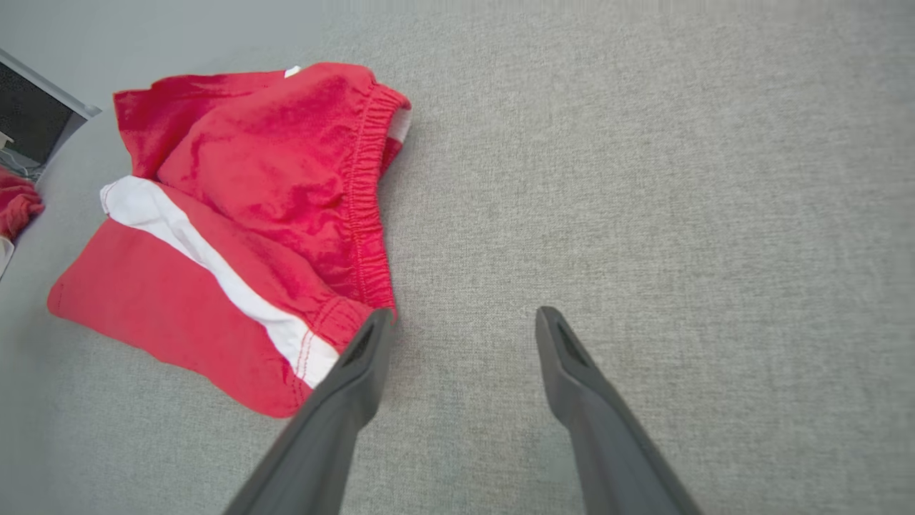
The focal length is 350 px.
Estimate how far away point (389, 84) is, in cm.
24.2
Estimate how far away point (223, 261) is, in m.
0.161
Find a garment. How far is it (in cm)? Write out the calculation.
Location: (236, 215)
Opposite edges: (199, 373), (299, 68)
Span in pixels = √((299 - 199)² + (373 - 68)²) = 321 px
True span ≈ 18.8 cm
Distance from the camera = focal length × true span / span in pixels = 350 × 18.8 / 321 = 20.5 cm
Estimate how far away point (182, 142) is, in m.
0.245
